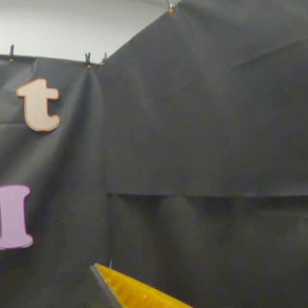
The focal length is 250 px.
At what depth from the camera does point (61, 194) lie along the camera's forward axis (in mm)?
1037

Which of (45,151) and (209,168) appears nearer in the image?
(209,168)

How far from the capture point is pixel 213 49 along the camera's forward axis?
2.213 feet

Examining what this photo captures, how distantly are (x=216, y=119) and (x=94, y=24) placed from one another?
1153 millimetres

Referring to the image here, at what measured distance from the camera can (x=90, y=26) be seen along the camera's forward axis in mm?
1361

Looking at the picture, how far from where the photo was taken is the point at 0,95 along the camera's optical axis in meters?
0.93

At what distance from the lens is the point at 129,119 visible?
1.01 metres

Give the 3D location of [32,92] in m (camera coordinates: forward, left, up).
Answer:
(1.006, 0.516, 0.322)

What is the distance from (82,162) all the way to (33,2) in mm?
1200

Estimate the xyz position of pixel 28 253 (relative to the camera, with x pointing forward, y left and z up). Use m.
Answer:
(0.922, 0.507, -0.505)

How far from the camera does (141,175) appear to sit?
94.8 centimetres

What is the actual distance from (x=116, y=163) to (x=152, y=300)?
3.210 feet

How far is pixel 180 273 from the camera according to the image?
76.7cm

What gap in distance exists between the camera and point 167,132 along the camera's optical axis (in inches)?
33.51

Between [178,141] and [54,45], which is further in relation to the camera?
[54,45]

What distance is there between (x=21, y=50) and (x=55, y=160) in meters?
0.69

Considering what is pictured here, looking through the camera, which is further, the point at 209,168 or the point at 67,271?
the point at 67,271

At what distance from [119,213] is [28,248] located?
0.44 metres

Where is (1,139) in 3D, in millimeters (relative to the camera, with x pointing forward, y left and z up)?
(902, 616, 77)

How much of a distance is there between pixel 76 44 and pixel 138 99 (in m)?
0.65

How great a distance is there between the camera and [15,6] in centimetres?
113.1
